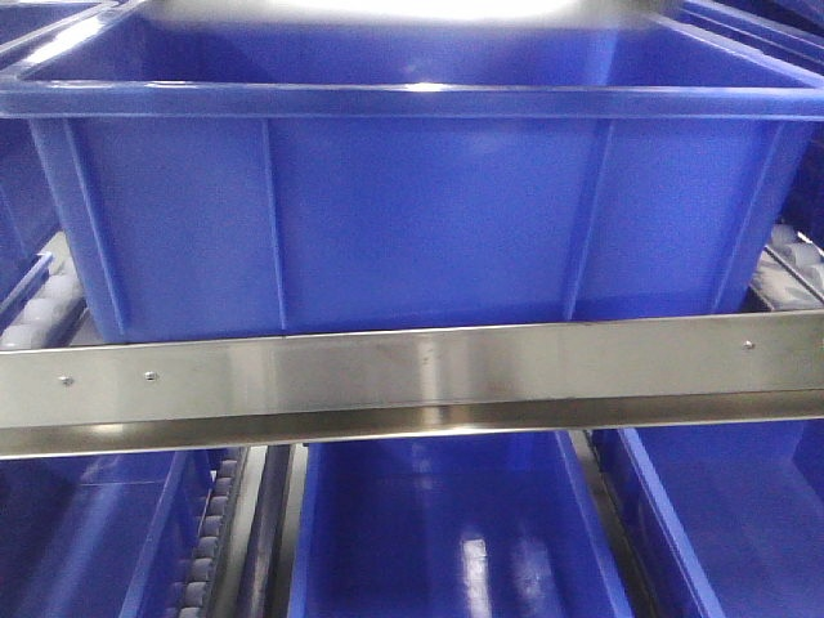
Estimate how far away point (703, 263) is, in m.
0.43
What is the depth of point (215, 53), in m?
0.63
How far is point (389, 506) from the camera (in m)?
0.99
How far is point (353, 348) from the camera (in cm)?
43.1
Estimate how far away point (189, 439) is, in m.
0.48
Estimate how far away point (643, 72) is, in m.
0.59
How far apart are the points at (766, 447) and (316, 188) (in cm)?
94.0
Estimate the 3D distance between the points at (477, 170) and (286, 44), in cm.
35.9
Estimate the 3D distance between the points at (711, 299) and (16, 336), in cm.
50.6
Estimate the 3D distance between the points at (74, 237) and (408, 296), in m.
0.21
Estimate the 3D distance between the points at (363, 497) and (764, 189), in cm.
75.4
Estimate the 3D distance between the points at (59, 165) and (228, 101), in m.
0.11
